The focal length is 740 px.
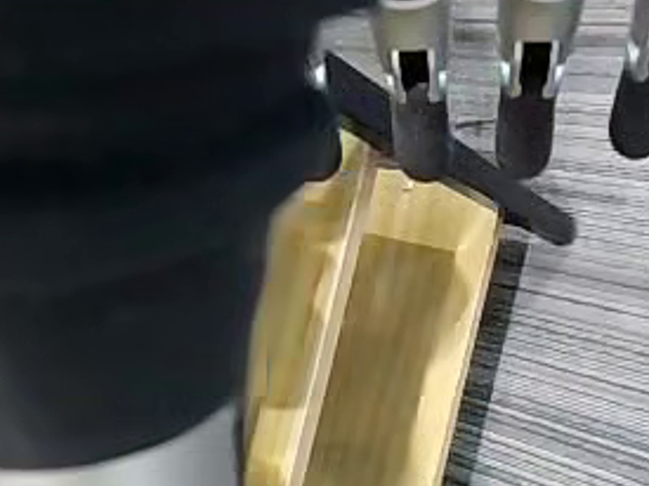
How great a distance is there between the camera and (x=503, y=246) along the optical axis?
68.8 cm

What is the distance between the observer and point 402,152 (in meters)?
0.187

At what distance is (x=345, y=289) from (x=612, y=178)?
325mm

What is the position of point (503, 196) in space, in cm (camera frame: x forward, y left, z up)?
(55.2, -13.5, 3.3)

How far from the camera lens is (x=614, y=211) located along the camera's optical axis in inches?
24.90

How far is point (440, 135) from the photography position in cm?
18.3

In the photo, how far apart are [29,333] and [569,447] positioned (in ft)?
2.071

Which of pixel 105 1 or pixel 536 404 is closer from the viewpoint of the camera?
pixel 105 1

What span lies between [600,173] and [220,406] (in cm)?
64.1

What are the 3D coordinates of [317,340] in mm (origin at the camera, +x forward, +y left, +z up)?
(428, 3, -58)

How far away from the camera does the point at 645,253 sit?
2.003 ft

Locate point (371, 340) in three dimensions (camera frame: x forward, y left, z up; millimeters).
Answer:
(620, -41, -84)

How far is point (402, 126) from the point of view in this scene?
0.588 feet

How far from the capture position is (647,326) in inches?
23.50

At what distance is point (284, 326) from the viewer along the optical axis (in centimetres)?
44.0

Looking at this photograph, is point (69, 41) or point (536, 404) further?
point (536, 404)

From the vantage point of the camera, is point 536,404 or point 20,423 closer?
point 20,423

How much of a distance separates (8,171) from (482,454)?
2.179ft

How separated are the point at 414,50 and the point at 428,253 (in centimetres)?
46.3

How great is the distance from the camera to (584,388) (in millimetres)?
617

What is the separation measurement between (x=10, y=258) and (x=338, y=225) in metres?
0.387
